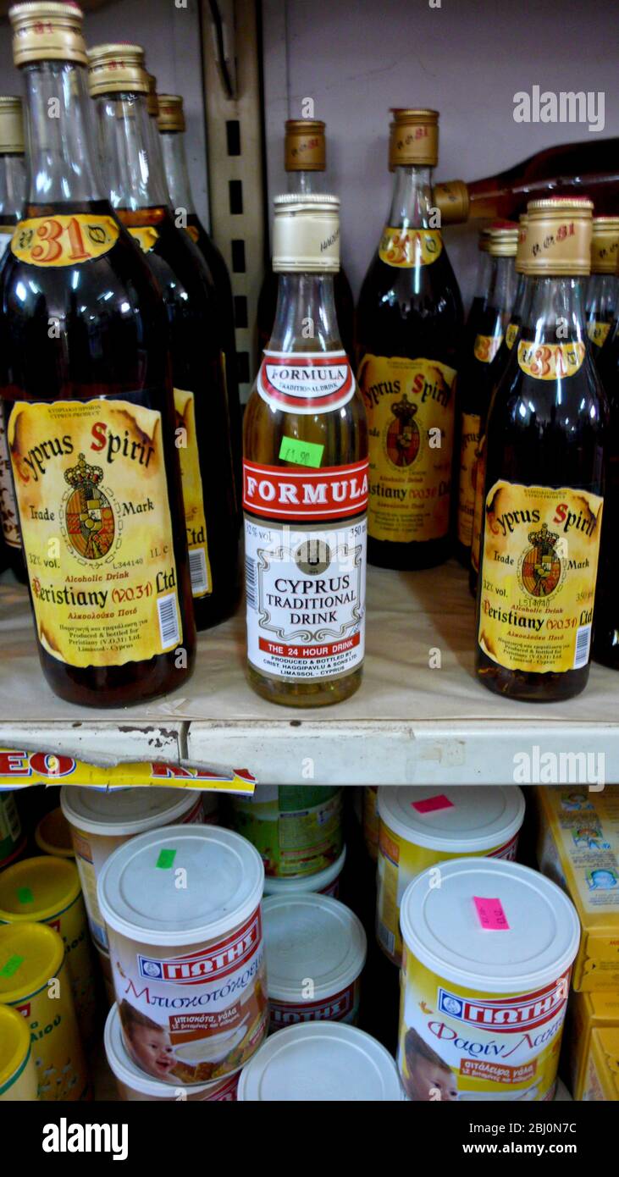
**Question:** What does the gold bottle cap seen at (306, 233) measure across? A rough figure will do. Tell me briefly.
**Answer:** In reality, the gold bottle cap seen at (306, 233) is 1 in wide.

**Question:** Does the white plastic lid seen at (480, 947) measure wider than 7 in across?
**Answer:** no

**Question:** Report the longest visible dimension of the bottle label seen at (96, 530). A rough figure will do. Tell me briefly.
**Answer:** The span of the bottle label seen at (96, 530) along its longest direction is 5 in.

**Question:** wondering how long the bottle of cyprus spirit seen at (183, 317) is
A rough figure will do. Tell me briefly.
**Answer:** Tip to tip, the bottle of cyprus spirit seen at (183, 317) measures about 12 in.

